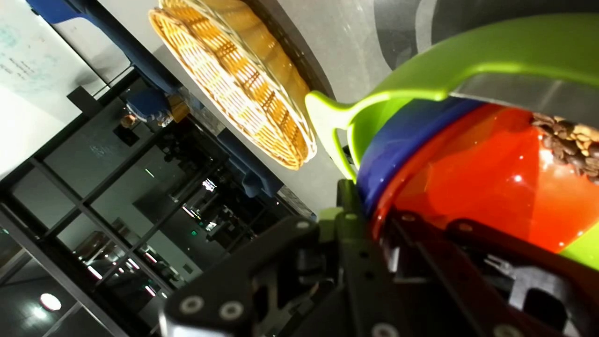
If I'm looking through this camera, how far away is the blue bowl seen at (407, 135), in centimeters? 12.3 cm.
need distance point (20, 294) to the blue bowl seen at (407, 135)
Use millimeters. 6310 mm.
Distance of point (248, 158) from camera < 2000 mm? No.
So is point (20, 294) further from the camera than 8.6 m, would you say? No.
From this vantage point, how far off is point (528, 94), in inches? 3.5 in.
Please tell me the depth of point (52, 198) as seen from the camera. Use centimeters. 497.1 cm.
